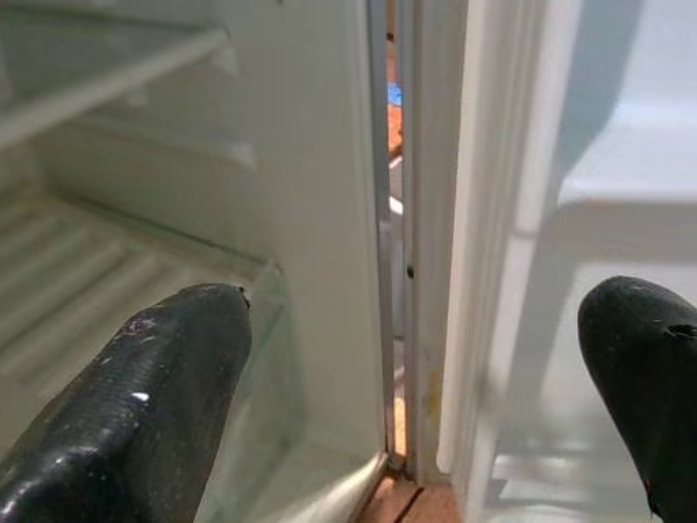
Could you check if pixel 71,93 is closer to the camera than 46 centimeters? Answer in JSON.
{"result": true}
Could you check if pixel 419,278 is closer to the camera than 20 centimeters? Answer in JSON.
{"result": false}
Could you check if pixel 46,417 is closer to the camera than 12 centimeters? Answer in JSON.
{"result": true}
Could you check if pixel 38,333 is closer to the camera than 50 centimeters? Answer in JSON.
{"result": true}
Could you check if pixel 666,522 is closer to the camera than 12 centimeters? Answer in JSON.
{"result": true}
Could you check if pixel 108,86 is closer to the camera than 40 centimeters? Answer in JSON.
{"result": true}
